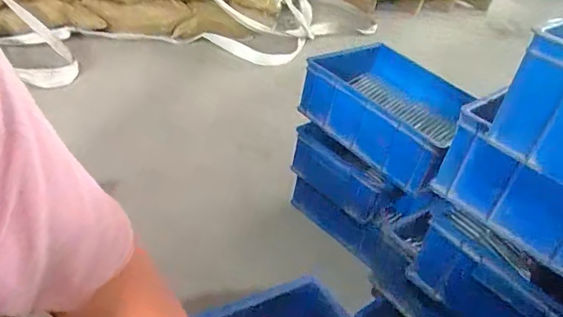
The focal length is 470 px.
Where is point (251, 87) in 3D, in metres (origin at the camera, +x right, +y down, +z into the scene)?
(-0.099, -0.233, 1.534)

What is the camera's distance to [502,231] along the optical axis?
677 mm

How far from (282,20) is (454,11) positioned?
1098 millimetres

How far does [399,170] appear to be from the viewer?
1.006 meters

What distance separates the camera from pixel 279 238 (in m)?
1.440

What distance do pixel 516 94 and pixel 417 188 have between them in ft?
1.476

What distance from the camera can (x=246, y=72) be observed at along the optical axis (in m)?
1.646

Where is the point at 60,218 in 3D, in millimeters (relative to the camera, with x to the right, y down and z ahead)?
(-116, 32, 246)

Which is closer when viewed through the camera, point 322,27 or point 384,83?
point 384,83

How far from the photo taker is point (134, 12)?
5.545 feet

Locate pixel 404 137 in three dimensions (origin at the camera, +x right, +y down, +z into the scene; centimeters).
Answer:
(25.4, -4.2, 96.5)

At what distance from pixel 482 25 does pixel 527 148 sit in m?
2.370

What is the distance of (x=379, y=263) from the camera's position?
91.7 cm

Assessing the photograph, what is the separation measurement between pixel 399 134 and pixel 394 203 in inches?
6.30

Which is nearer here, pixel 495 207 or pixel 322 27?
pixel 495 207

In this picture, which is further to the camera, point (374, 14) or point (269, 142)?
point (374, 14)

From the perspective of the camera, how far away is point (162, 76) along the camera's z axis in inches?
63.19

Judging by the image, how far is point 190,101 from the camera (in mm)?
1553

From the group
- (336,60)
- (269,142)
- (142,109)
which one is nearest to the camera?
(336,60)

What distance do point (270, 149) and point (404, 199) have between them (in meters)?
0.508

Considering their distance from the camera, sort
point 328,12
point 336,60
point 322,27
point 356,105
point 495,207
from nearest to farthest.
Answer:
point 495,207 → point 356,105 → point 336,60 → point 322,27 → point 328,12

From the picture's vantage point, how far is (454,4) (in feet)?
8.469

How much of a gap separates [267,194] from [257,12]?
80.2 cm
